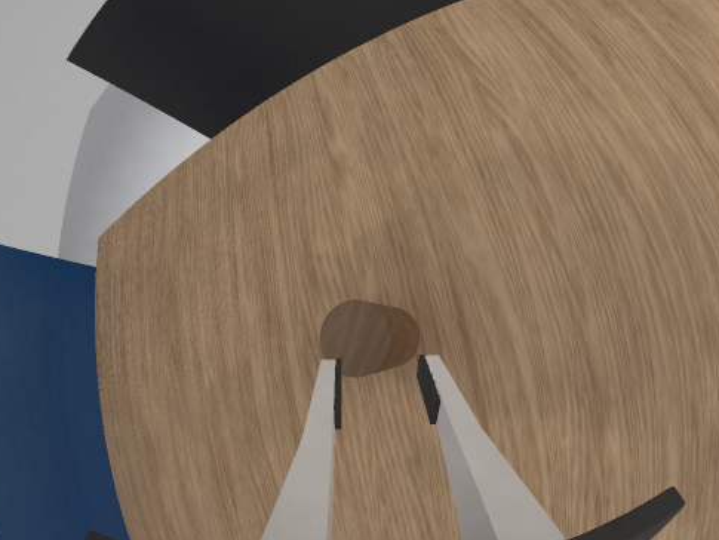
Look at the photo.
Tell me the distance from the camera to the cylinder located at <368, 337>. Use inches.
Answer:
about 4.9 inches
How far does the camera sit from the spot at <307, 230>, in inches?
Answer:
about 7.7 inches
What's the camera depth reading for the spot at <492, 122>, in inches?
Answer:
about 6.2 inches
